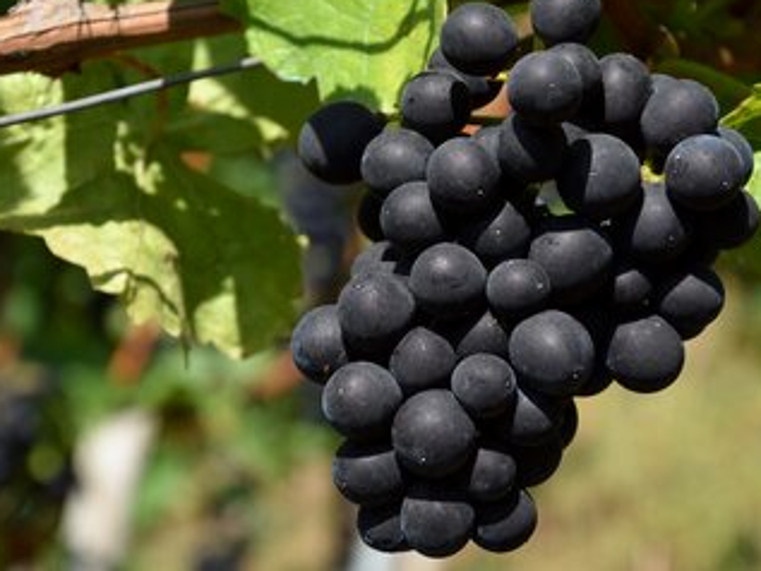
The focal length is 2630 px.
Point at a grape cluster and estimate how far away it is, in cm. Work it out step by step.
Location: (512, 265)
Edge pixels: (378, 548), (598, 1)
Span in the image = √((598 − 378)² + (548 − 1)²) = 590 px
Real span ≈ 10.8 cm
Distance = focal length × real span ÷ span in the image = 2630 × 10.8 ÷ 590 = 48.1 cm
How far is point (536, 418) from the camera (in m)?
0.48
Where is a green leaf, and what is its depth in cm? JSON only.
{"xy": [135, 209], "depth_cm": 61.7}
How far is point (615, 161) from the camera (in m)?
0.47
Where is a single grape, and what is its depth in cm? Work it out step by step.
Location: (433, 433)
Edge pixels: (428, 389), (440, 476)
Span in the image = √((440 − 428)² + (476 − 389)²) = 88 px
Real span ≈ 1.6 cm
Distance = focal length × real span ÷ span in the image = 2630 × 1.6 ÷ 88 = 47.8 cm
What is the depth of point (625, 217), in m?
0.48
